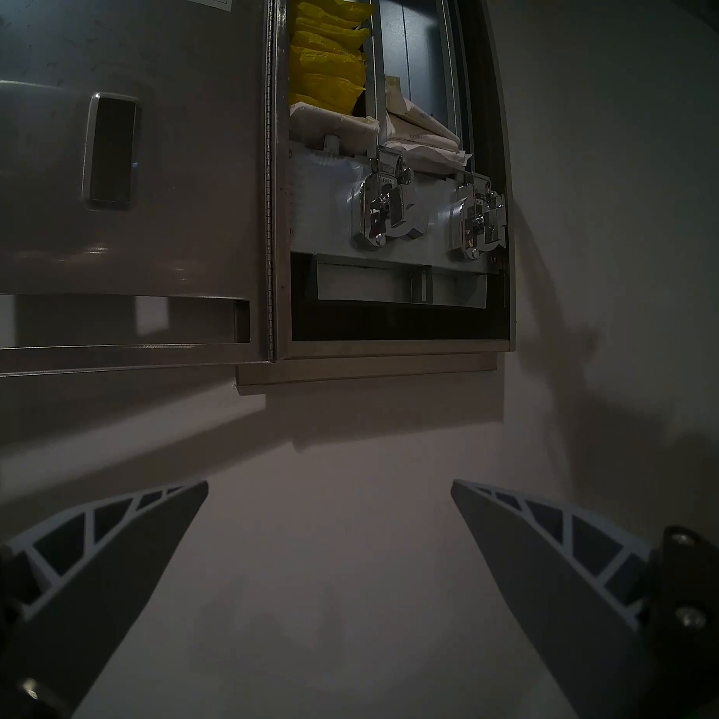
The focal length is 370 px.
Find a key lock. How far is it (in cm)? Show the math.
Location: (385, 205)
Opposite edges: (372, 158), (395, 238)
Apparent size = √((395 − 372)² + (238 − 158)²) = 83 px
Physical size ≈ 7.8 cm
Depth = focal length × physical size ÷ apparent size = 370 × 7.8 ÷ 83 = 34.8 cm
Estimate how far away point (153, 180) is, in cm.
25.7
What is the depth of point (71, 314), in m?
0.28
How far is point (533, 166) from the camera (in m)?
0.51
